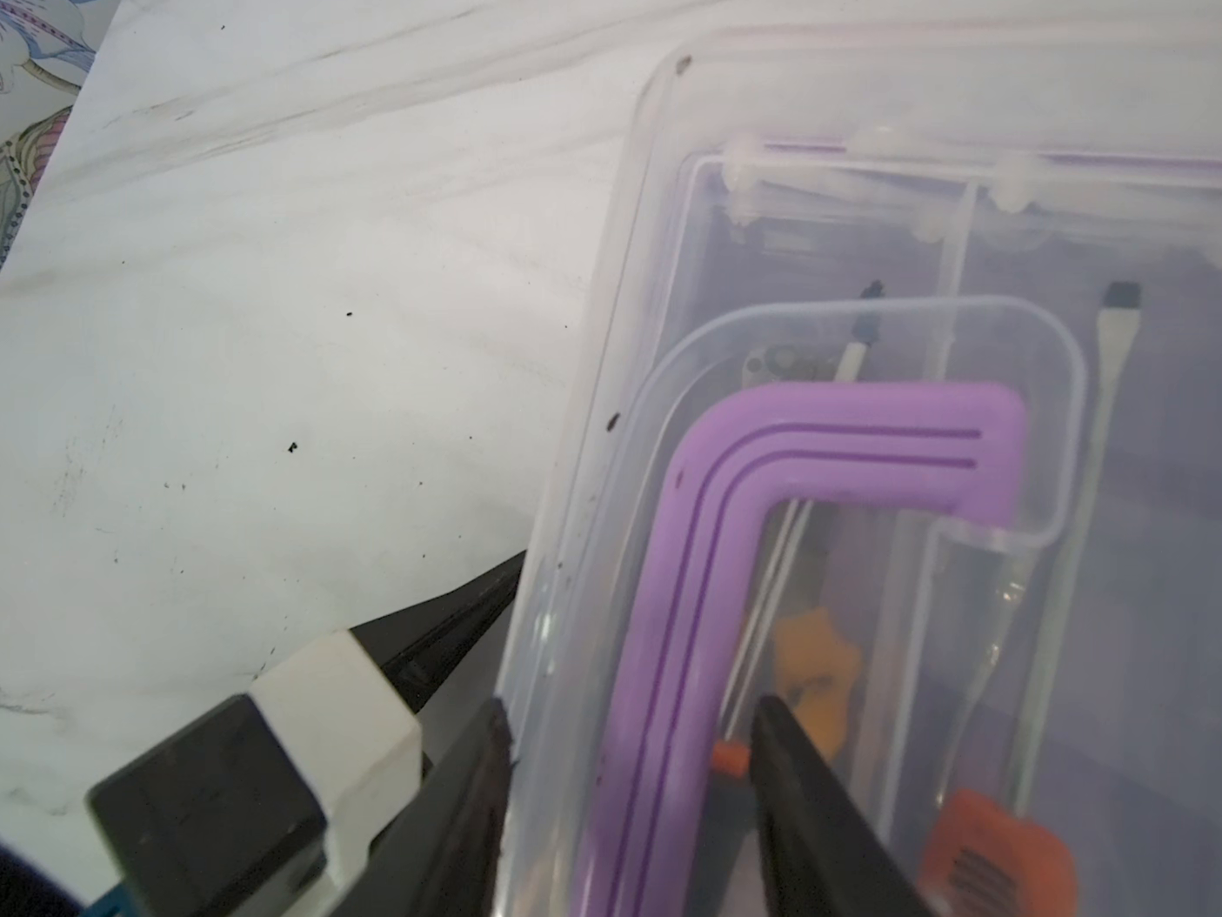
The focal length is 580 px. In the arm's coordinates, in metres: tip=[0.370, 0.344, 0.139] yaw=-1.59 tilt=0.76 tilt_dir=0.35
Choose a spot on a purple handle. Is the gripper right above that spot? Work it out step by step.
Purple handle: at (897, 445)
Spot straight below the gripper: (626, 733)
Gap right in the picture ≈ 0.046 m
Gap up in the picture ≈ 0.042 m
Picture right, in the arm's axes = (cos(yaw), sin(yaw)) = (cos(-1.59), sin(-1.59)) = (-0.019, -1.000)
Picture up, in the arm's axes = (-sin(yaw), cos(yaw)) = (1.000, -0.019)
Move = gap right × picture right + gap up × picture up = 0.046 × (-0.019, -1.000) + 0.042 × (1.000, -0.019) = (0.041, -0.047) m
New position = tip + move = (0.370, 0.344) + (0.041, -0.047) = (0.411, 0.297) m
Length of the move = √(0.041² + (-0.047)²) = 0.062 m
Lined up (within 0.02 m)? 0.062 ≥ 0.02, so no
